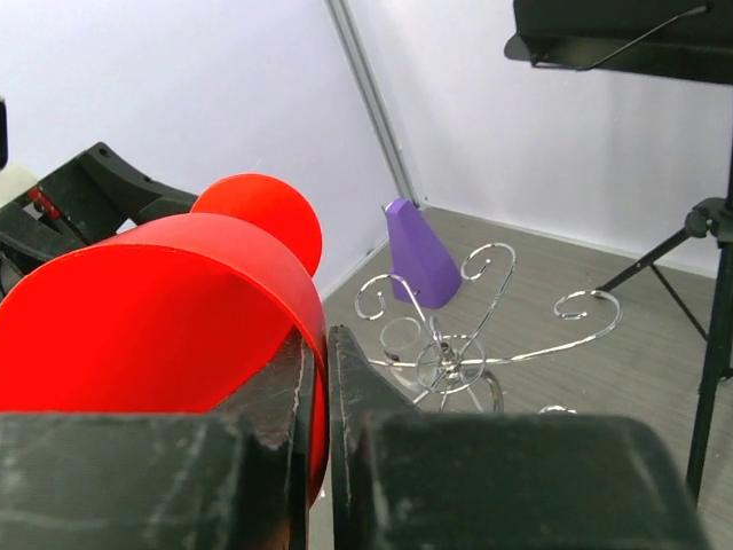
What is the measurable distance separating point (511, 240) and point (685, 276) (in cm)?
29.2

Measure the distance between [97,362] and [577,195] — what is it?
2.795ft

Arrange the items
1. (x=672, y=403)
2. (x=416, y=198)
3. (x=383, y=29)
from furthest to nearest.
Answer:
(x=416, y=198)
(x=383, y=29)
(x=672, y=403)

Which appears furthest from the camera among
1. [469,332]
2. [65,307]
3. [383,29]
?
[383,29]

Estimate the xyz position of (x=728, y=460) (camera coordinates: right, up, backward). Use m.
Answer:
(0.402, -0.206, -0.574)

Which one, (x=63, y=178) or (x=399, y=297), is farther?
(x=399, y=297)

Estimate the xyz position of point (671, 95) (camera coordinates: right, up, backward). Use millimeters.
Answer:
(386, 228, -653)

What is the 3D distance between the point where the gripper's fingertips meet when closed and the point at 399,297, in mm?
808

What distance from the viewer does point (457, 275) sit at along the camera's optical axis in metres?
0.920

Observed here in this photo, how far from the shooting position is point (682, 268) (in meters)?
0.791

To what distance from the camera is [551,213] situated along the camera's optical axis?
93.1 cm

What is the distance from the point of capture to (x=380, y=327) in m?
0.922

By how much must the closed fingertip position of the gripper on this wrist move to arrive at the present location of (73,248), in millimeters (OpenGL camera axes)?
(-141, 31, -100)

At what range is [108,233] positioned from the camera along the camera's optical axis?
0.986 feet

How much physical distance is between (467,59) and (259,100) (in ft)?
1.220

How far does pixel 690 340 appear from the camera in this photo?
2.278 ft

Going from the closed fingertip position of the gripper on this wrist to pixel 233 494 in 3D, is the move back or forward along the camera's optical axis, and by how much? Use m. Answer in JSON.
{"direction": "back", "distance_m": 0.112}

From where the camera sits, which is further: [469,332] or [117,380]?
[469,332]

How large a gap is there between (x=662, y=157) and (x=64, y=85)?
86.1 centimetres

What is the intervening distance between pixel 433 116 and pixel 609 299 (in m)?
0.465

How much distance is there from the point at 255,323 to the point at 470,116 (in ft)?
2.703

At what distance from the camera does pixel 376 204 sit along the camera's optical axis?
1.156 m

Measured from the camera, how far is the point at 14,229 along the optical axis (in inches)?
9.04

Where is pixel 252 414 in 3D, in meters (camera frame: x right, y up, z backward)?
(-0.019, -0.023, -0.079)

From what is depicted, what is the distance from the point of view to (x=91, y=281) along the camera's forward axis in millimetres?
139

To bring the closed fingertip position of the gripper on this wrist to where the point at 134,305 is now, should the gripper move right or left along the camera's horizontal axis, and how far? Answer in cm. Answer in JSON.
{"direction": "left", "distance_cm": 6.3}
